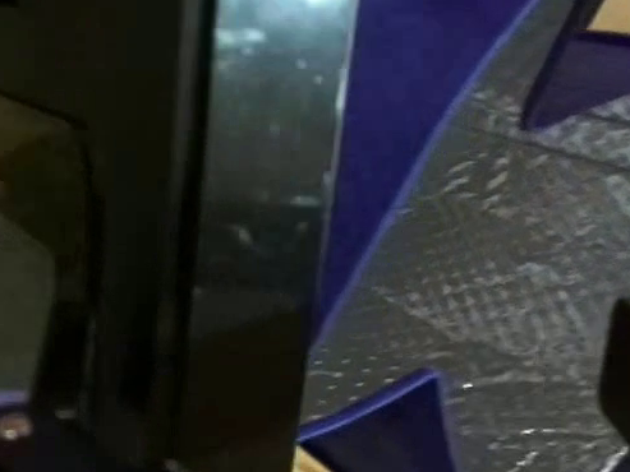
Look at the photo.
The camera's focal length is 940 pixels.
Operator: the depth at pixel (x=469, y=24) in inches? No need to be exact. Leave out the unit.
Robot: 15
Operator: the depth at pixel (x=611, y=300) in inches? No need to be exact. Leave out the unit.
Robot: 23
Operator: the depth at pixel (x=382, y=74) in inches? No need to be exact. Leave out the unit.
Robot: 15
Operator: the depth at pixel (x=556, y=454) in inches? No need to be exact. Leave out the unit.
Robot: 21
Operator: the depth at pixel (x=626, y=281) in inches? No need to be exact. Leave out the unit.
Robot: 23
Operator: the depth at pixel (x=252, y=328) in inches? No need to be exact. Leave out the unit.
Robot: 5
